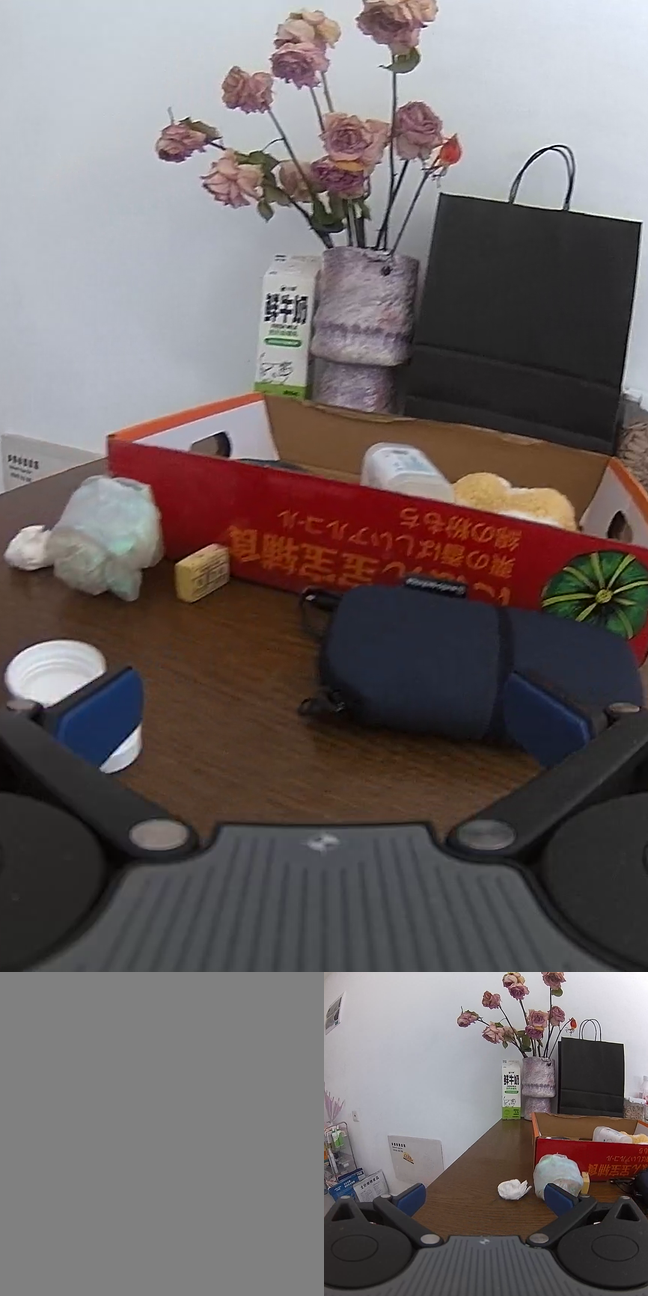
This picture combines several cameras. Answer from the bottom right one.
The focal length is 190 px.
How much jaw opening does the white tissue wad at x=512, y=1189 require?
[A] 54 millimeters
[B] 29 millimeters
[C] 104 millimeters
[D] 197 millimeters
B
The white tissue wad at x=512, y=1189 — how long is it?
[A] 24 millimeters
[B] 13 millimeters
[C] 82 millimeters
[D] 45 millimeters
D
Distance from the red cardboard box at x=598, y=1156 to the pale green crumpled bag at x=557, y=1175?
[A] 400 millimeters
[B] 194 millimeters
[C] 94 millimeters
C
